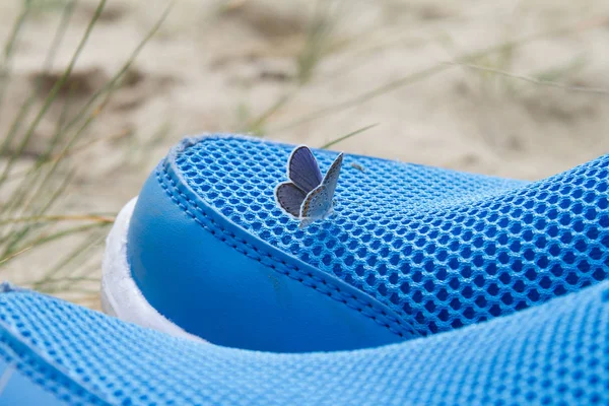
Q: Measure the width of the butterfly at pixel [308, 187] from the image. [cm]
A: approx. 2.2 centimeters
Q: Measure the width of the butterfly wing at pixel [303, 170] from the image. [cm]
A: approx. 0.9 centimeters
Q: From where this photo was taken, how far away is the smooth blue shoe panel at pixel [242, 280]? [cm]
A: approx. 31.6 centimeters
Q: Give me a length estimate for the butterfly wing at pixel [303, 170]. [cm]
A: approx. 1.3 centimeters
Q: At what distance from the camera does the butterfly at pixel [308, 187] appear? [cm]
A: approx. 31.3 centimeters
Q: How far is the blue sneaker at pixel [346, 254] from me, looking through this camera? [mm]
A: approx. 311 millimeters
